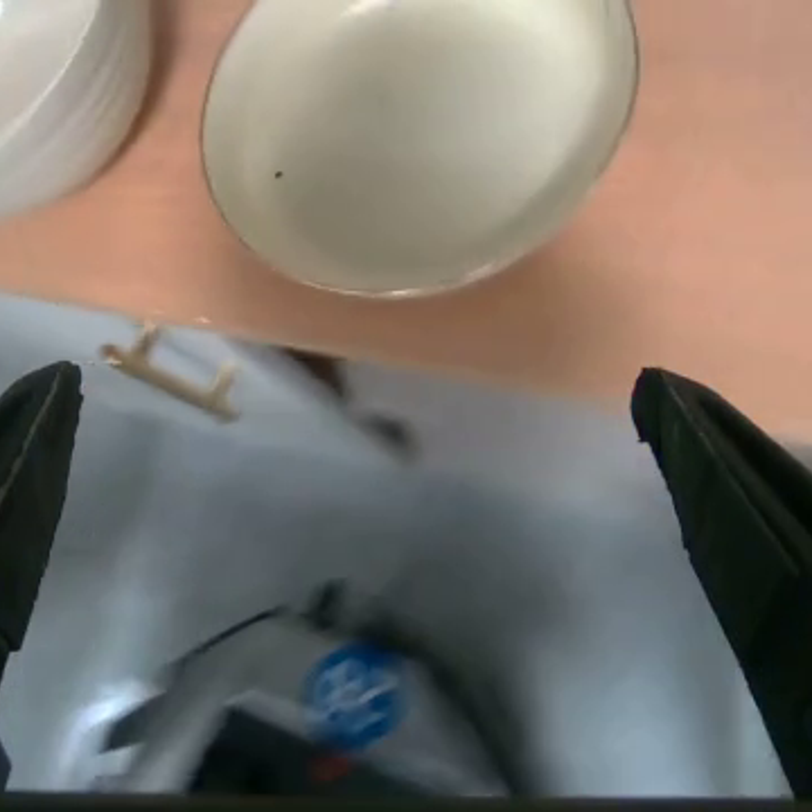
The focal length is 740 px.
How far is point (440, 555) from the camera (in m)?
0.965
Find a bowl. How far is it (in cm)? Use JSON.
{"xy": [413, 125], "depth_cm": 27.2}
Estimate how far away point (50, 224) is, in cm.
32.2
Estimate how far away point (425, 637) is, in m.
0.957
